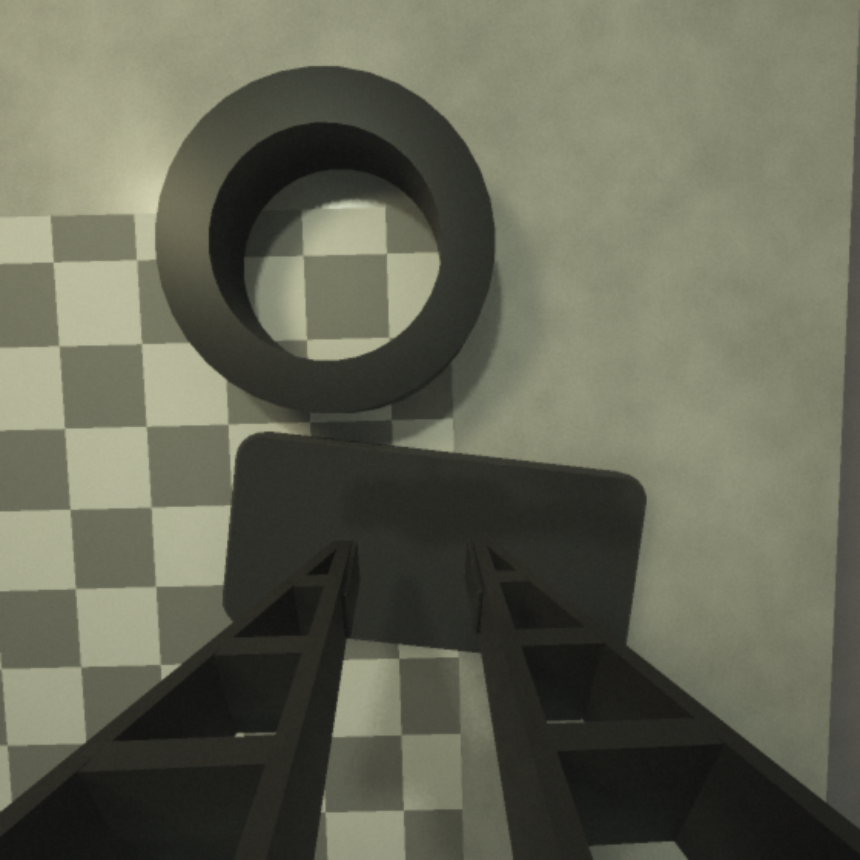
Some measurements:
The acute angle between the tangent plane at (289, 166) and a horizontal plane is 90°.
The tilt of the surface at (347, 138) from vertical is 0°.
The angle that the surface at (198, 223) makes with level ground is 0°.
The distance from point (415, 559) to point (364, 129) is 148 mm.
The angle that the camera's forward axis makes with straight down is 3°.
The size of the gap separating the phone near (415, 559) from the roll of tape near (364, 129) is 10 mm.
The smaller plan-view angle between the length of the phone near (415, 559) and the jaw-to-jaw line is 7°.
